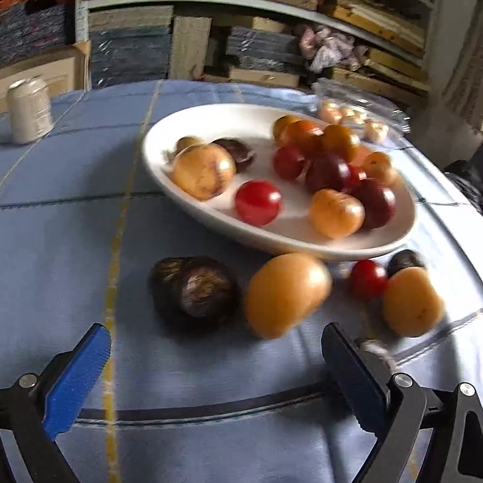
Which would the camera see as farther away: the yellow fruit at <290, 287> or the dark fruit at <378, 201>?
the dark fruit

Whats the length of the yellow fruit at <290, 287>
0.048 m

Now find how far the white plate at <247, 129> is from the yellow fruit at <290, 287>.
0.240 m

